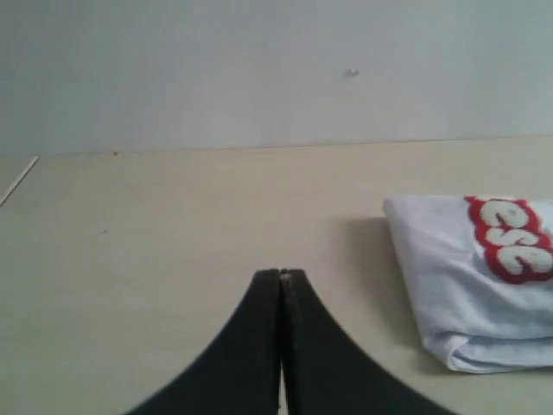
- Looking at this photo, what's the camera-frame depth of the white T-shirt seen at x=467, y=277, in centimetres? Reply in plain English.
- Looks like 41.1 centimetres.
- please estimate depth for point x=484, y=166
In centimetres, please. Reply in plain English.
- Approximately 65.3 centimetres.
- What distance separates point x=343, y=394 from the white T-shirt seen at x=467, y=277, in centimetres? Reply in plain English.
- Roughly 39.4 centimetres in a straight line.
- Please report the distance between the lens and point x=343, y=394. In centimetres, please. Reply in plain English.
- Its depth is about 6.2 centimetres.
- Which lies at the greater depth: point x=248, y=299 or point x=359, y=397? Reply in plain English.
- I think point x=248, y=299.
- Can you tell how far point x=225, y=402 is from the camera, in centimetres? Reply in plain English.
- 6.1 centimetres, roughly.
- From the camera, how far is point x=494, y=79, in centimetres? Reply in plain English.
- Somewhere near 67.1 centimetres.
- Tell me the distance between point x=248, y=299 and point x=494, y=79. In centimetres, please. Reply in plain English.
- Looks like 69.9 centimetres.
